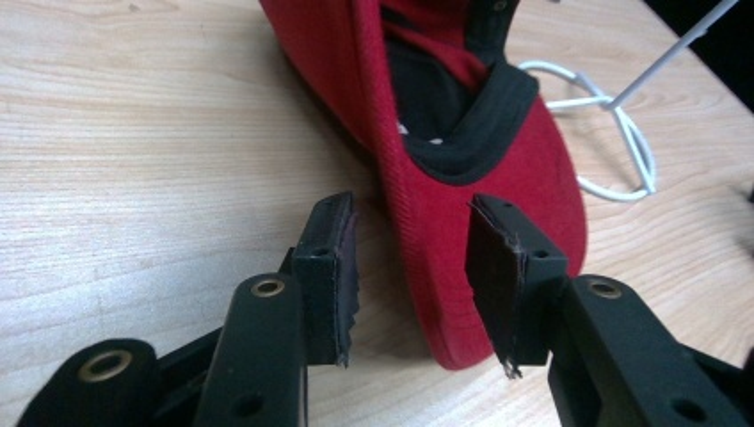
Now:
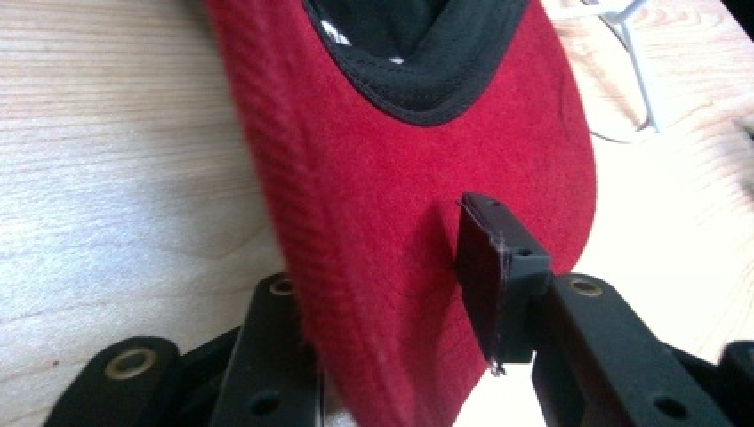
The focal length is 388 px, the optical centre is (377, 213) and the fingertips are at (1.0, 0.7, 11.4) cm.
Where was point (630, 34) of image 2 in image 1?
[620, 118]
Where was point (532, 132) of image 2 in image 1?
[536, 192]
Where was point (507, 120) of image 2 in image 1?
[516, 183]
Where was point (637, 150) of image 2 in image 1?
[631, 208]
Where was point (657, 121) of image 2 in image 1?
[649, 185]
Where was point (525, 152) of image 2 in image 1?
[530, 206]
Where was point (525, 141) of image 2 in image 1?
[530, 198]
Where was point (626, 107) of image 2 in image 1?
[624, 173]
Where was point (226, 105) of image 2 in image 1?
[329, 169]
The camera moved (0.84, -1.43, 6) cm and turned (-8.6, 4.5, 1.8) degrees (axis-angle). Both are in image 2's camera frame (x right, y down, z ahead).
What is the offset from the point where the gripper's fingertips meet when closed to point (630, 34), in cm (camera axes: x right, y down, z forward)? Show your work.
Match in image 1: (620, 118)
Lens distortion: small
With the camera's turn undone = (620, 118) rotated by (8.6, -4.5, -1.8) degrees = (586, 52)
Disparity in x = 586 − 630 = -44 px
Pixels from centre = 586 − 377 = 209 px
Depth = (focal length × move right − pixels from centre × move ahead) ÷ disparity = (388 × 0.84 − 209 × 6) ÷ (-44) = (325.92 − 1254) ÷ (-44) = -928.08 ÷ (-44) = 21.1 cm
Right of the camera ≈ 14.0 cm
Down from the camera ≈ -9.8 cm
Offset = (right, down, depth) − fingertips = (14.0, -9.8, 21.1) − (1.0, 0.7, 11.4) = (13.0, -10.5, 9.7) cm
Would closing now pinch that exact spot? no
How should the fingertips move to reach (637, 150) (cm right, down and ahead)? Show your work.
Match in image 1: (631, 208)
Lens distortion: small
With the camera's turn undone = (631, 208) rotated by (8.6, -4.5, -1.8) degrees = (592, 143)
Disparity in x = 592 − 637 = -45 px
Pixels from centre = 592 − 377 = 215 px
Depth = (focal length × move right − pixels from centre × move ahead) ÷ disparity = (388 × 0.84 − 215 × 6) ÷ (-45) = (325.92 − 1290) ÷ (-45) = -964.08 ÷ (-45) = 21.4 cm
Right of the camera ≈ 14.5 cm
Down from the camera ≈ -3.6 cm
Offset = (right, down, depth) − fingertips = (14.5, -3.6, 21.4) − (1.0, 0.7, 11.4) = (13.5, -4.3, 10.0) cm
Would closing now pinch that exact spot? no
